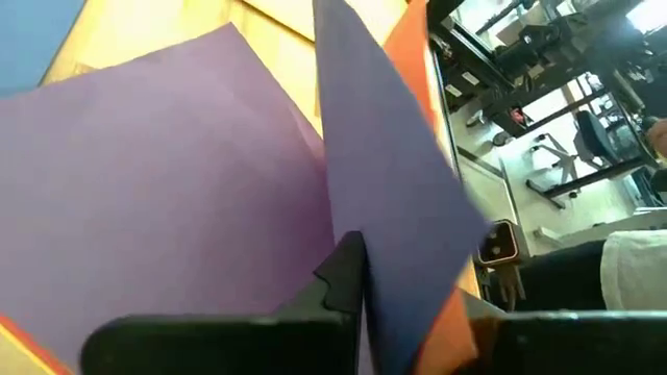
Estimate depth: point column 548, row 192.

Approx. 103.8 inches.

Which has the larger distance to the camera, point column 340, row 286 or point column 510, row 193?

Point column 510, row 193.

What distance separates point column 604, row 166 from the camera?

Approx. 97.5 inches.

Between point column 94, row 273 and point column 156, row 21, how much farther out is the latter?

Approx. 3.4 inches.

